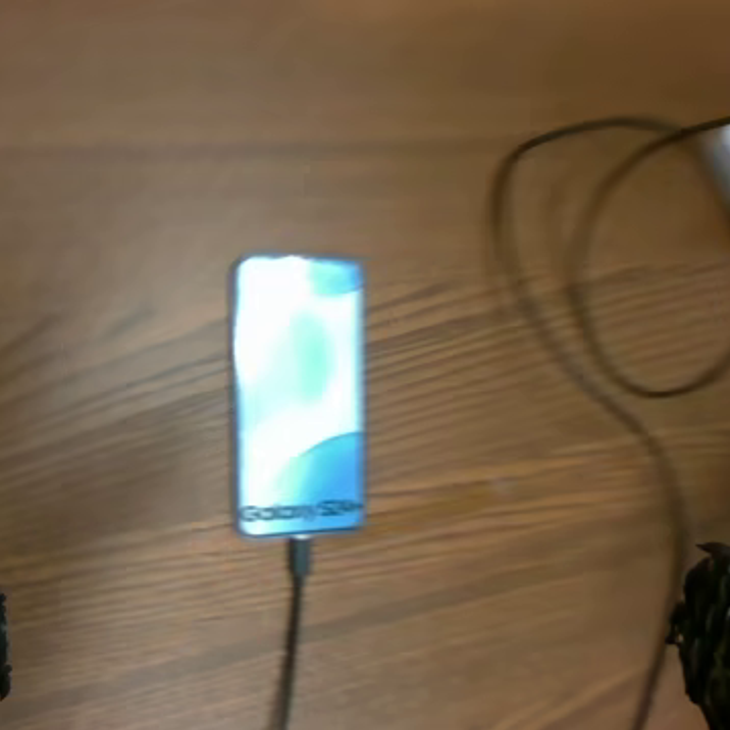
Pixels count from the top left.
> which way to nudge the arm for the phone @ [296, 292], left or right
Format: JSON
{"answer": "left"}
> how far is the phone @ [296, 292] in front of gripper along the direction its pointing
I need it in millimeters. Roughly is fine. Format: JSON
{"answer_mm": 289}
